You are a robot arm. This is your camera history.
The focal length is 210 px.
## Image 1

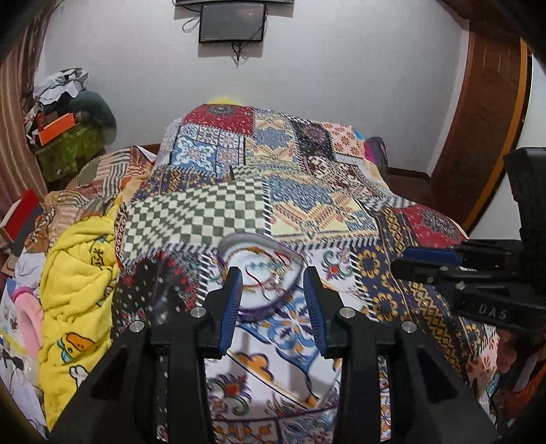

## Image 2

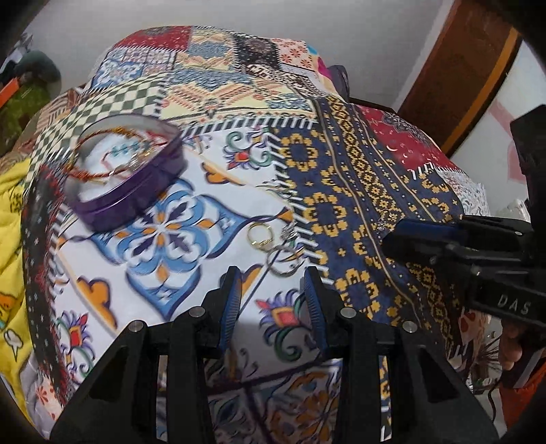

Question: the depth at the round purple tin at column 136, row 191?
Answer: Approx. 4.5 inches.

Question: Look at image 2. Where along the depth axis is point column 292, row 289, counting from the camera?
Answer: Approx. 5.0 inches.

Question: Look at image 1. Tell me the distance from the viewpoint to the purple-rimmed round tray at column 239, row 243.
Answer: Approx. 9.5 inches.

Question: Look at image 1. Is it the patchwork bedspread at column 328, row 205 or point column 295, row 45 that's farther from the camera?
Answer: Point column 295, row 45.

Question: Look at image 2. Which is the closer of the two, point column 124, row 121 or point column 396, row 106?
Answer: Point column 124, row 121.

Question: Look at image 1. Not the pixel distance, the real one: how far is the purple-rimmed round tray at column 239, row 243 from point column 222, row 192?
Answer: Approx. 4.5 inches.

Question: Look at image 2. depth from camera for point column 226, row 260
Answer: Approx. 5.0 inches.

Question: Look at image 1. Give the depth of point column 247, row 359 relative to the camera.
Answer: Approx. 6.5 inches.

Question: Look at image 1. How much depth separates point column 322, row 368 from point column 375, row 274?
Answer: Approx. 4.2 inches.

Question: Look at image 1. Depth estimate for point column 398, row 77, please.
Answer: Approx. 45.7 inches.

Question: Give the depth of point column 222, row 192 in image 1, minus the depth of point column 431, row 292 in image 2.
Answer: 7.2 inches.

